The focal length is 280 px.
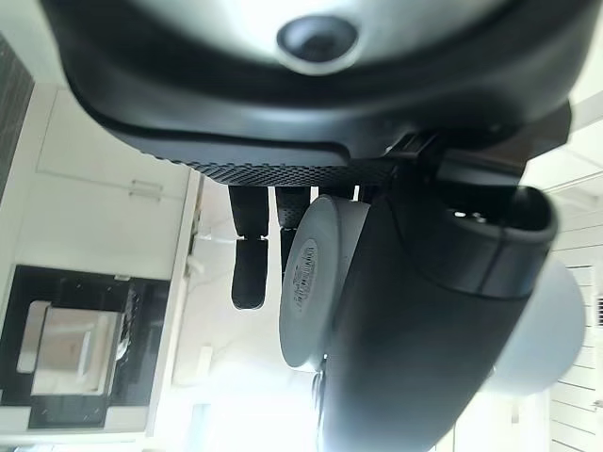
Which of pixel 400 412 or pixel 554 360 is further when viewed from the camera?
pixel 554 360

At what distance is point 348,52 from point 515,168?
3.7cm

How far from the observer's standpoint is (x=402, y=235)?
5.7 cm

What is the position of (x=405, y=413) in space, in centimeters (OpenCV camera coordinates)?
(2.1, 4.1, 6.8)

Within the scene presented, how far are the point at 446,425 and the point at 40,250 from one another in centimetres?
166.8

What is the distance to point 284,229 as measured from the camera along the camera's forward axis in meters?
0.159

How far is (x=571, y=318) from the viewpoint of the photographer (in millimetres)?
102

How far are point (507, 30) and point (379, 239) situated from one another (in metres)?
0.040

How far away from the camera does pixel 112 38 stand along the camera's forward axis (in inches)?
1.73

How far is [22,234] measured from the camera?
3.921ft

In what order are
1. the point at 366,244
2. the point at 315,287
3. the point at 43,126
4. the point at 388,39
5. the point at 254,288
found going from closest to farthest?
the point at 388,39
the point at 366,244
the point at 315,287
the point at 254,288
the point at 43,126

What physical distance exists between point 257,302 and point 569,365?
0.438 ft

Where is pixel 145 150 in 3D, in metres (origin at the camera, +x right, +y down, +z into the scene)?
(-0.037, -0.019, 0.062)

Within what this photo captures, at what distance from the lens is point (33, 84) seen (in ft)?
4.151

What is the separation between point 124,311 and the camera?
51.02 inches

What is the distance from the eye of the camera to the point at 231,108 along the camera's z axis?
5.1 centimetres

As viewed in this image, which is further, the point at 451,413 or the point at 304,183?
the point at 304,183
